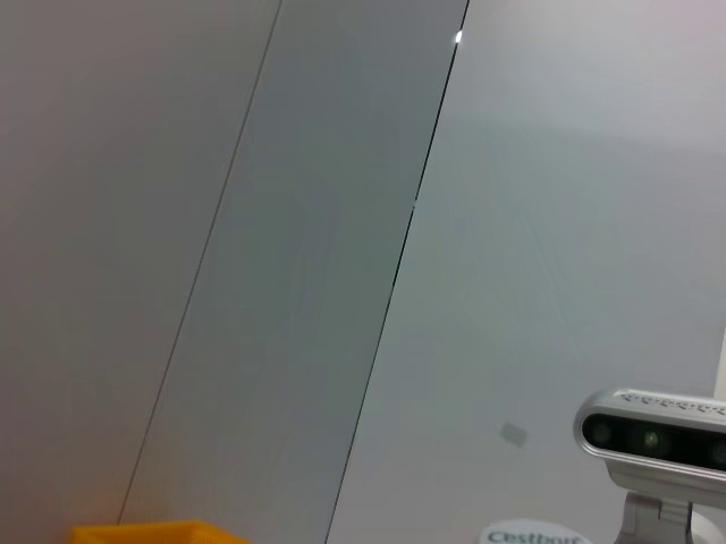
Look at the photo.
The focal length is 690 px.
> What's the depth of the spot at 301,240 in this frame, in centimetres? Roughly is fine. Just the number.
70
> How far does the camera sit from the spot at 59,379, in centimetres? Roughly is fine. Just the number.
46
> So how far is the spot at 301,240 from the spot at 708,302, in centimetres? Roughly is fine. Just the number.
48
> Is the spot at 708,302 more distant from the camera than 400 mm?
yes
